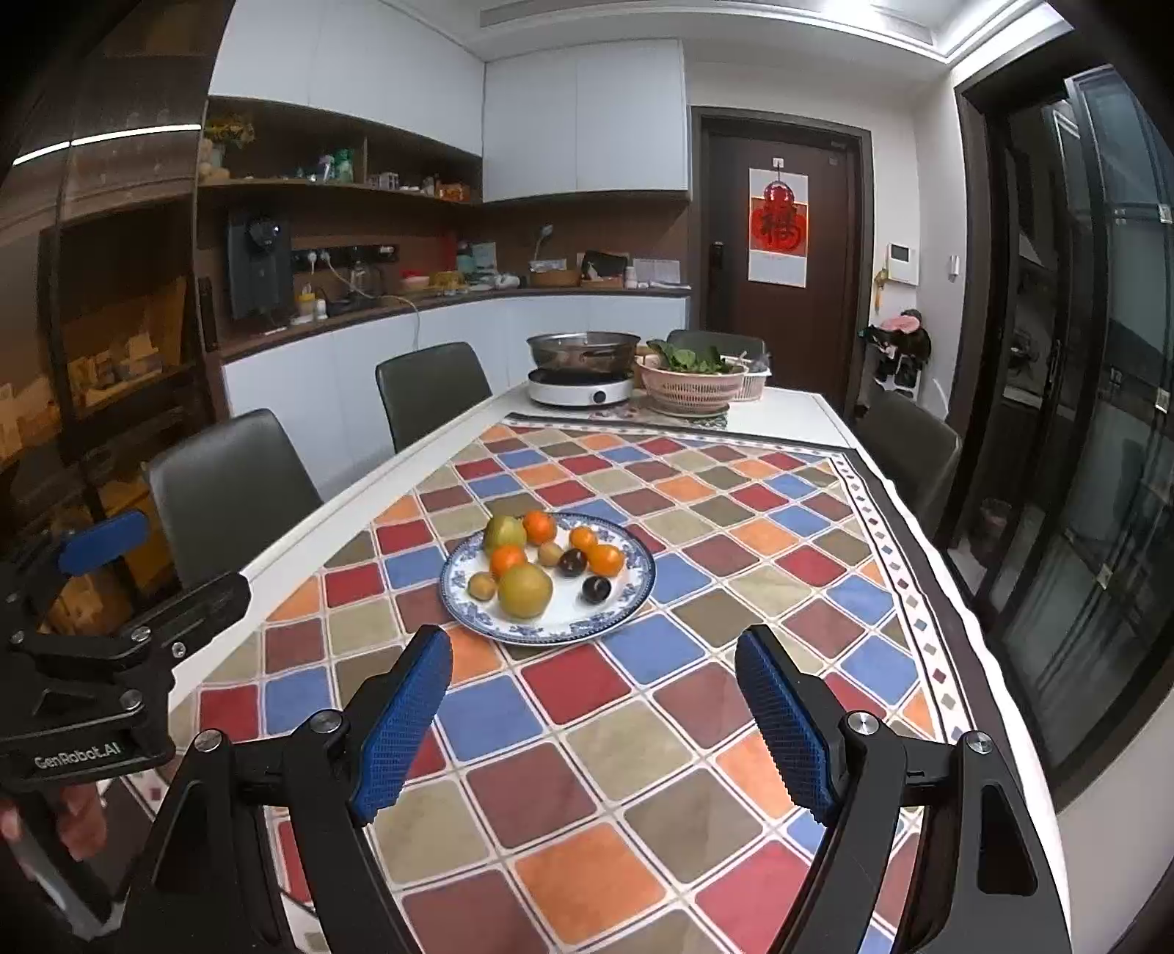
Can you confirm whether the big yellow-green fruit at [523, 588] is wider than 3 cm?
Yep.
What displacement of the blue-rimmed plate at [569, 621], in camera-frame left/right, up/down and forward/back, would make it coincide with the big yellow-green fruit at [523, 588]? Report lengths in centimetres.
3.9 to the left / 3.1 up / 0.7 back
